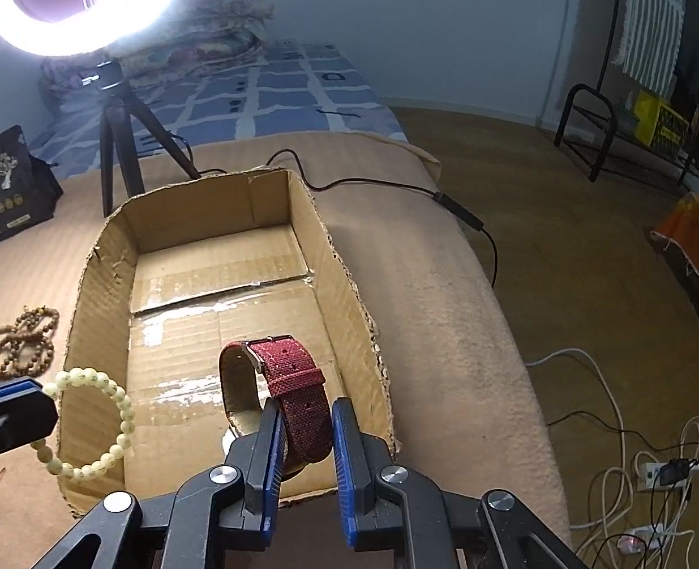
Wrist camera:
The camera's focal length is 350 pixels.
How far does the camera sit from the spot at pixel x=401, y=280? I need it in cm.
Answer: about 29.5 cm
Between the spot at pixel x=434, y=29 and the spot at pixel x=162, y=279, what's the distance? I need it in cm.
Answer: about 159.1 cm
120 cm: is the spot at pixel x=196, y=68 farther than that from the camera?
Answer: no
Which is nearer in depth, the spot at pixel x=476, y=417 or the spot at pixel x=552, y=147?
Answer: the spot at pixel x=476, y=417
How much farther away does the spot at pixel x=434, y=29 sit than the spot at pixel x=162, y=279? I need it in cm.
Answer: about 95.6 cm
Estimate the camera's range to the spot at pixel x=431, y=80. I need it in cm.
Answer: about 142.1 cm
